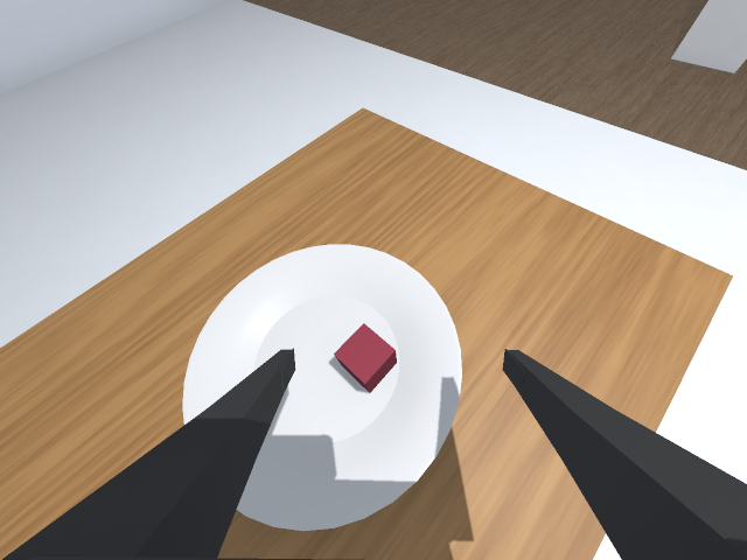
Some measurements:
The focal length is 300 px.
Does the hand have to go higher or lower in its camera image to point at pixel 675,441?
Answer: down
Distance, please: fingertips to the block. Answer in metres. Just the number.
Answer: 0.066
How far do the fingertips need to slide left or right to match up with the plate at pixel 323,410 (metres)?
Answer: 0.049 left
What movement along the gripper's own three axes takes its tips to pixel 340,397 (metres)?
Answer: 0.037 left, then 0.068 down, then 0.064 forward
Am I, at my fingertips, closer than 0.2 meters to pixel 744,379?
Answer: nope
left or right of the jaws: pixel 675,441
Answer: right
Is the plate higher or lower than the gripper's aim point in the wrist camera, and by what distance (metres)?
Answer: 0.074 down
